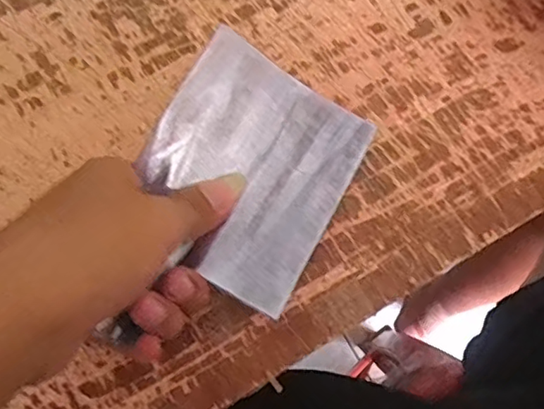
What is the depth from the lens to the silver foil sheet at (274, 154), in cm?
29.8
